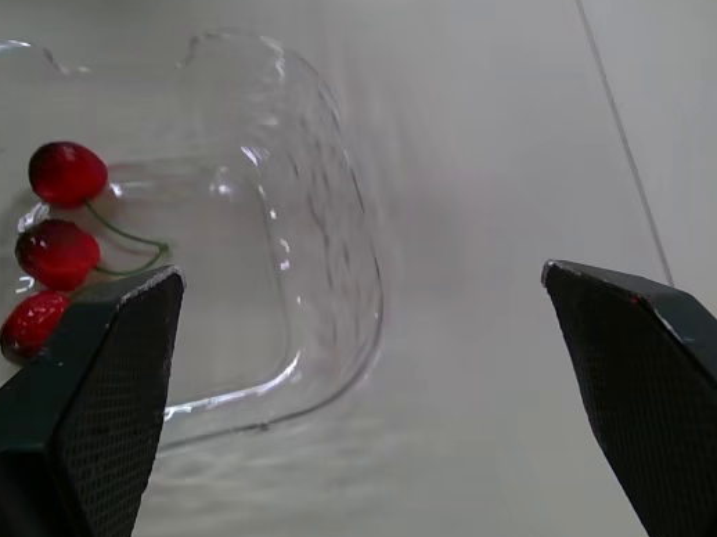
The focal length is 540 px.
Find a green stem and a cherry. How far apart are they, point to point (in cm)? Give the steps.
Green stem: at (162, 245), depth ≈ 25.1 cm
Cherry: at (33, 319), depth ≈ 21.1 cm
Gap across the image ≈ 4.8 cm
Depth gap = 25.1 − 21.1 = 4.0 cm
Distance = √(gap across the image² + depth gap²) = √(4.8² + 4.0²) = 6.2 cm
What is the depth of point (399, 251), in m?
0.27
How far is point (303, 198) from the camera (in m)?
0.27
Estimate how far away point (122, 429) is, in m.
0.07
